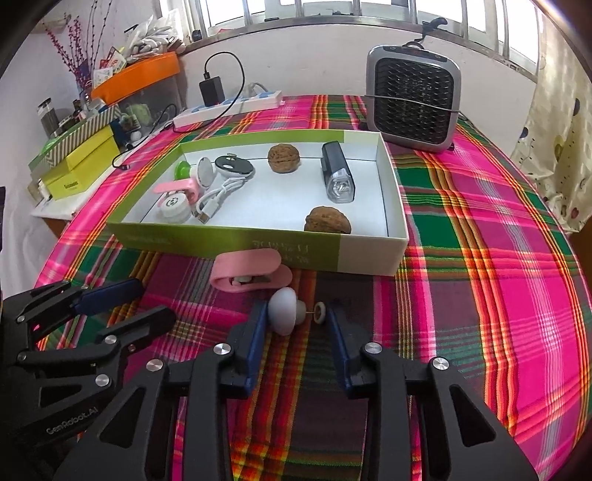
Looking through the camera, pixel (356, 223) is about 17 centimetres away.
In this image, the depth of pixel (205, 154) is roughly 25 centimetres.
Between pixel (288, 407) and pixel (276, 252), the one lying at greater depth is pixel (276, 252).
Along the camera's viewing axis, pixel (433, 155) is 23 centimetres out.
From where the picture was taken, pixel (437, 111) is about 18 centimetres away.
